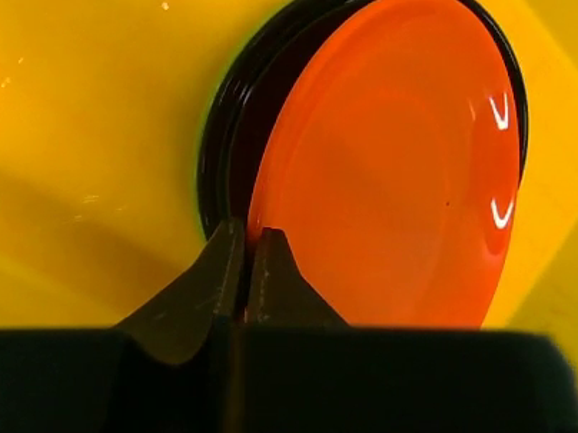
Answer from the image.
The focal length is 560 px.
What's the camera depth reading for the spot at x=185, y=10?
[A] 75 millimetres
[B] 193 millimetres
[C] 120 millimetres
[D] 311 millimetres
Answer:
B
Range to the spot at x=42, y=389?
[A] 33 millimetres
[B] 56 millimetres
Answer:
A
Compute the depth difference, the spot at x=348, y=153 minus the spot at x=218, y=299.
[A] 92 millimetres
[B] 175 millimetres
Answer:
A
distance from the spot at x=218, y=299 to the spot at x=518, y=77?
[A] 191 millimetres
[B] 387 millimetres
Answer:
A
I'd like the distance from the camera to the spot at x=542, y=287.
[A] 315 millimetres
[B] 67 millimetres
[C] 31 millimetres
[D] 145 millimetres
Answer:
A
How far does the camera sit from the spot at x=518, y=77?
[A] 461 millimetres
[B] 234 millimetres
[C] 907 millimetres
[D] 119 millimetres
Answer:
B
